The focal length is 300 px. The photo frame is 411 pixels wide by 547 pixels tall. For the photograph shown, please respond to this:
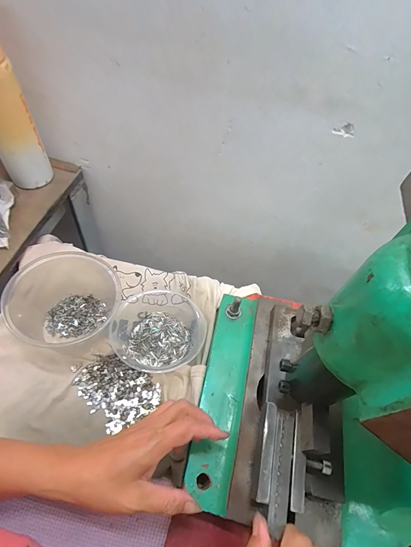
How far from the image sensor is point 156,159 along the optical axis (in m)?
0.587

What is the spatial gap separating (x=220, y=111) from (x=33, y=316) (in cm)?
38.8

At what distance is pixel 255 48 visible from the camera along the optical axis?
1.205 feet

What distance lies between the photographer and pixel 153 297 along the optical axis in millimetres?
465

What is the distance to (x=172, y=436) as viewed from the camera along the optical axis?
0.772 ft

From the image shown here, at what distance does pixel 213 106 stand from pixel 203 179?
4.85 inches

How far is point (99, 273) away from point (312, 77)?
1.208ft

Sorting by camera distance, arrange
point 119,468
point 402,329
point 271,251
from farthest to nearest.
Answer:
point 271,251 → point 119,468 → point 402,329

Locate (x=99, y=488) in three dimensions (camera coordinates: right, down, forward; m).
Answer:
(-0.084, 0.171, 0.207)

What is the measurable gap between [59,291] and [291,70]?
413mm

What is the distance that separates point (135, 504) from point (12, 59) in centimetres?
55.0

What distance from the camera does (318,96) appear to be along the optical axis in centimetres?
39.0

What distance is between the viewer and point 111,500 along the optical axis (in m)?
0.205

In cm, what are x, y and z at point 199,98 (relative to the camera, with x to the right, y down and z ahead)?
(-1.2, -23.3, 44.0)

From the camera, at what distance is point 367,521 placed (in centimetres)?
27.7

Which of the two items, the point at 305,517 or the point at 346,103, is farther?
the point at 346,103

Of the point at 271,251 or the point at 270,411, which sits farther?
the point at 271,251

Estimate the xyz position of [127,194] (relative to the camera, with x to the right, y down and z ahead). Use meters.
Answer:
(-0.160, -0.154, 0.613)

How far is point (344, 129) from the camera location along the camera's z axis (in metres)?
0.408

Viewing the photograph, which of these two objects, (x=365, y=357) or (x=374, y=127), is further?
(x=374, y=127)

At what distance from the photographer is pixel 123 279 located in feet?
1.571

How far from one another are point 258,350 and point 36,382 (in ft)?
0.952

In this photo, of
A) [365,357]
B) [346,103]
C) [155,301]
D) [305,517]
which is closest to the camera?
[365,357]
